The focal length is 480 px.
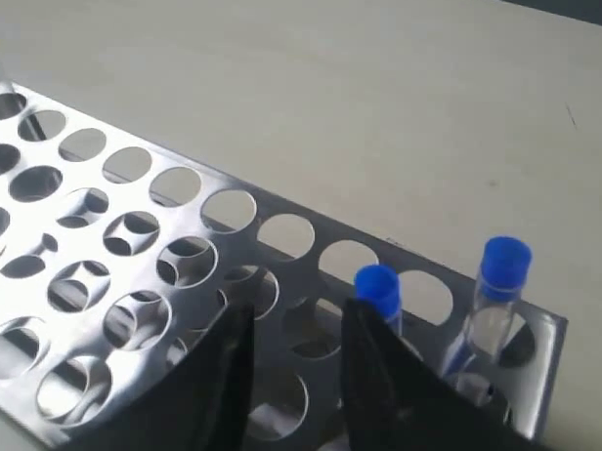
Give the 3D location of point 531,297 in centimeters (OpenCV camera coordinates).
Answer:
(12.1, 3.8, 25.8)

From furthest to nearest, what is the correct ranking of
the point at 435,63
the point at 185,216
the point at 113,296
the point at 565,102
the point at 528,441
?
1. the point at 435,63
2. the point at 565,102
3. the point at 185,216
4. the point at 113,296
5. the point at 528,441

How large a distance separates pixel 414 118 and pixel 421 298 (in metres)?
0.15

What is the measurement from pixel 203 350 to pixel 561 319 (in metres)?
0.12

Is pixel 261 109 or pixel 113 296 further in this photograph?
pixel 261 109

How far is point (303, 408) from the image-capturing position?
143 mm

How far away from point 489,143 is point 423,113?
0.166 feet

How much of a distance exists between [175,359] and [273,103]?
0.816 feet

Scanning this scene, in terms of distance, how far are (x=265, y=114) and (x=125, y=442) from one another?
0.31 meters

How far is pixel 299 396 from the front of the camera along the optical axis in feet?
0.47

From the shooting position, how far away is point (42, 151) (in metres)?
0.21

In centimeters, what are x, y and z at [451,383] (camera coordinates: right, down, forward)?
(4.4, 4.7, 14.6)

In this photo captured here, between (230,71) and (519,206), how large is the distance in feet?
0.78

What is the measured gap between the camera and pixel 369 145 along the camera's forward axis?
1.083ft

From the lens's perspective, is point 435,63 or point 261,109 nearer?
point 261,109

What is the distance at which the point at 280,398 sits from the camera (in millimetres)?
145

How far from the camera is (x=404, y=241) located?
0.28 metres

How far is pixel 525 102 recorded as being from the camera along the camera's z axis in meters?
0.35

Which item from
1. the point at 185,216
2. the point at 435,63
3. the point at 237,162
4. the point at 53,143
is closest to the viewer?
the point at 185,216

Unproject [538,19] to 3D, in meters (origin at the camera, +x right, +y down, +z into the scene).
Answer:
(0.210, -0.182, 0.422)

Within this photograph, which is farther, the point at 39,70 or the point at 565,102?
the point at 39,70

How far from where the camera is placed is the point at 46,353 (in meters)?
0.15

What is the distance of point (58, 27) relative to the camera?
43.0cm
